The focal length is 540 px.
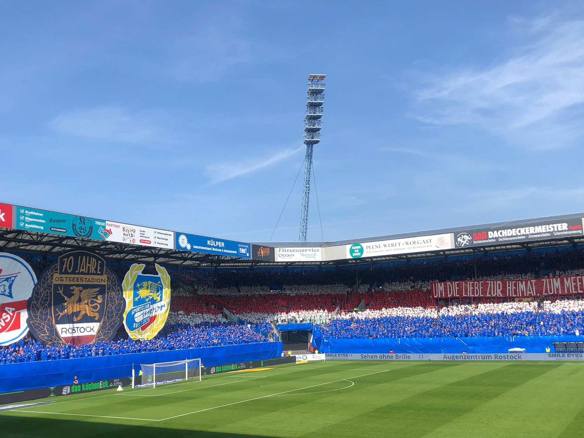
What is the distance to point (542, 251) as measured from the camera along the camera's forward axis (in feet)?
175

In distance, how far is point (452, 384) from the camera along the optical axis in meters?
27.1

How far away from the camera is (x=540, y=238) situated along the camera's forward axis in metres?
45.8

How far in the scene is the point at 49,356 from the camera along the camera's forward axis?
29.9m

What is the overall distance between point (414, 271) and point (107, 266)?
111 ft

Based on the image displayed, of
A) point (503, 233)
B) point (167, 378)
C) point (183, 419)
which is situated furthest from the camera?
point (503, 233)

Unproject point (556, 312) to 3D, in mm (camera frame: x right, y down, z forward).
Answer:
(21839, 7792, 45634)

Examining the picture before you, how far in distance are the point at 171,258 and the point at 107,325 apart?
13.1 meters

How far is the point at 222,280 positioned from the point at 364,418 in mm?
40835

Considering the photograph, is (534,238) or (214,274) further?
(214,274)

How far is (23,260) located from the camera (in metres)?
31.4

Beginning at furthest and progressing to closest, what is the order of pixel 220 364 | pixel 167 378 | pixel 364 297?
pixel 364 297 → pixel 220 364 → pixel 167 378

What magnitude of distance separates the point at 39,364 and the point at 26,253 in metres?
13.4

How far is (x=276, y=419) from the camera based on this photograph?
19024 mm

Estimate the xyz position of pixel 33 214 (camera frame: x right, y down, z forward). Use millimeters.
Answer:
(-15090, -240, 30931)

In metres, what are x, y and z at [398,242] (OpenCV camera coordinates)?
(10.10, 2.21, 51.62)

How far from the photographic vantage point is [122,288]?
37.8 m

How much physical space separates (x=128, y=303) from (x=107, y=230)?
5822mm

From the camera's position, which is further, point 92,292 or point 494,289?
point 494,289

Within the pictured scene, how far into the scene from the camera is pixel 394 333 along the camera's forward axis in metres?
47.9

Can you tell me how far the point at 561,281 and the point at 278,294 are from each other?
27.3 m

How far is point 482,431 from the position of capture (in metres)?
15.7

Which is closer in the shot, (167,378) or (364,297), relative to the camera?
(167,378)
